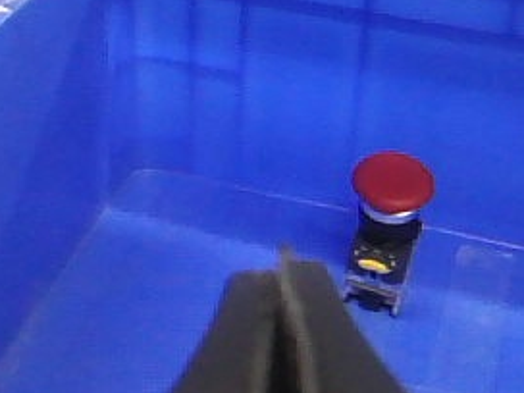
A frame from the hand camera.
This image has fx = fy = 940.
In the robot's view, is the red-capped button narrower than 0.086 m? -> Yes
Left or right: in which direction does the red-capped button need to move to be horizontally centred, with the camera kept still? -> Left
